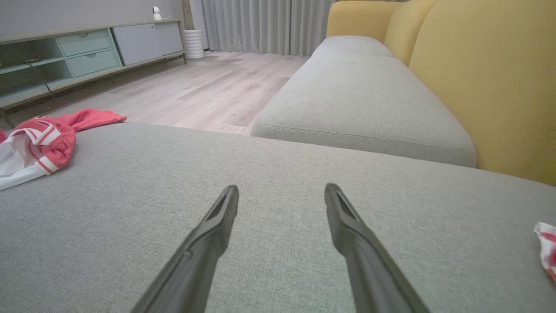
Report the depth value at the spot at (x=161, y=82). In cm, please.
208.7 centimeters
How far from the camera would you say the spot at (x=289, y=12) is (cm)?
306.2 centimeters
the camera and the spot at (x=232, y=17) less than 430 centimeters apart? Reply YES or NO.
YES
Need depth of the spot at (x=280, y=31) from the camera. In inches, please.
127.2 inches
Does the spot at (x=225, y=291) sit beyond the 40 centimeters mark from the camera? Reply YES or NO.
NO
